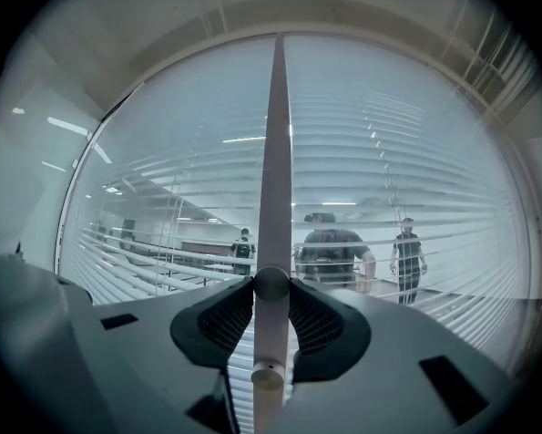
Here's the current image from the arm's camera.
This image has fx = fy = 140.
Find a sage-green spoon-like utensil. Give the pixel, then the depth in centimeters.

I can't see the sage-green spoon-like utensil here.

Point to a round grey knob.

(271, 283)

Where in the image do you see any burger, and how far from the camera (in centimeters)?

The camera can't see the burger from here.

